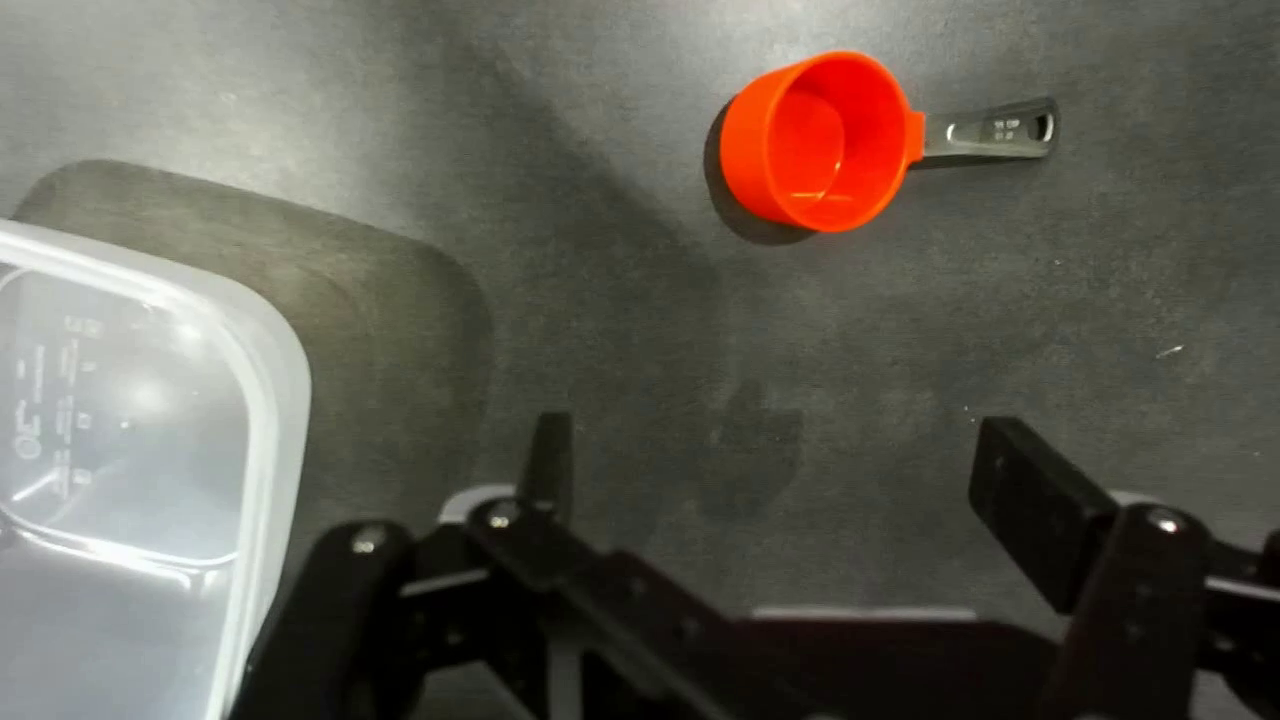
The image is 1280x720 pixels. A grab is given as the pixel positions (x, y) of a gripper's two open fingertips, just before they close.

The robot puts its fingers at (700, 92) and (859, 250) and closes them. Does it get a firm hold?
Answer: Yes

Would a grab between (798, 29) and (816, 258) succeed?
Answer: Yes

